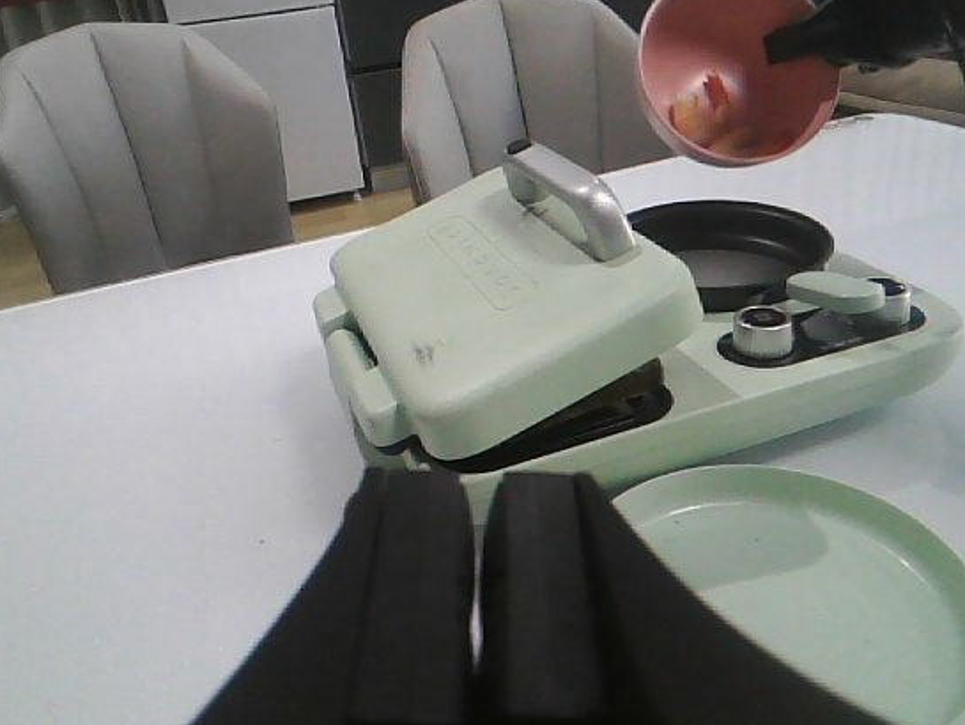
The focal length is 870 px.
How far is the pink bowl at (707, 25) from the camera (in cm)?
53.7
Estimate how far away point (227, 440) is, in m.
0.598
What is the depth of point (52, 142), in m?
1.521
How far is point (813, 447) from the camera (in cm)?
52.2
